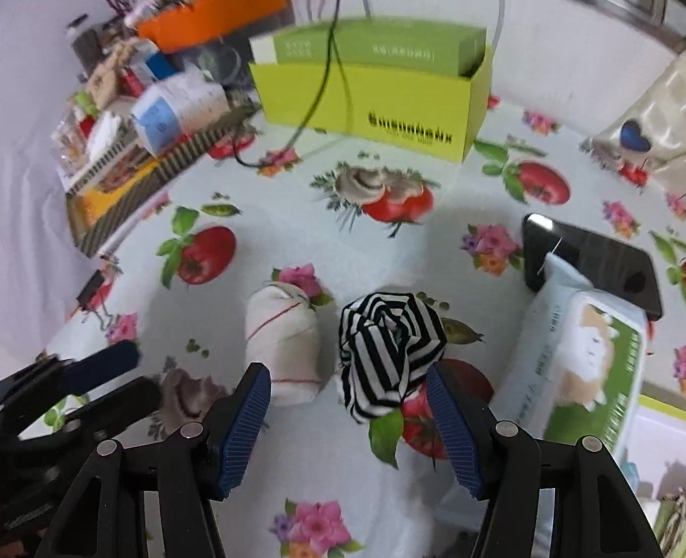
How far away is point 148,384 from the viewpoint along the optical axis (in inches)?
4.55

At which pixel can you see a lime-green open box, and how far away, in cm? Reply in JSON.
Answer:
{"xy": [371, 95], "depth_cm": 27.4}

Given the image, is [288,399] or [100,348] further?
[100,348]

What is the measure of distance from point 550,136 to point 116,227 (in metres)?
0.587

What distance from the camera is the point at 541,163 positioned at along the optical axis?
282 millimetres

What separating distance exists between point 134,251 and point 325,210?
0.751ft

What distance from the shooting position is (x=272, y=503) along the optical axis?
160mm

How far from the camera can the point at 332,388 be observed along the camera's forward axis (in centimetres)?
19.8

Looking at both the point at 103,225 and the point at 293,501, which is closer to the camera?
the point at 293,501

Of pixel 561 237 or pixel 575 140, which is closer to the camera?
pixel 561 237

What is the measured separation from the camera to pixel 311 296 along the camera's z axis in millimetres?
235

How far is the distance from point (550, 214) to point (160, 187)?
45.9 centimetres

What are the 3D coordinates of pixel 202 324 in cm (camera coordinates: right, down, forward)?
(-11.7, 3.7, 23.7)

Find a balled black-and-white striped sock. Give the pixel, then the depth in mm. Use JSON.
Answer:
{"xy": [387, 349], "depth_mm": 168}

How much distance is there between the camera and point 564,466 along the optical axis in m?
0.056

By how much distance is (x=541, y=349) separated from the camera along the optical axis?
0.130 m

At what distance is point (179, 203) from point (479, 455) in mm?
372

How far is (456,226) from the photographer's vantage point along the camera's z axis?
0.250 m

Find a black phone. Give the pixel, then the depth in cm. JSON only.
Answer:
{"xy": [593, 258], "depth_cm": 20.3}

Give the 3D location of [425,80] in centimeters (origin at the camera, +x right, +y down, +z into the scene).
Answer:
(7.3, -17.9, 23.1)
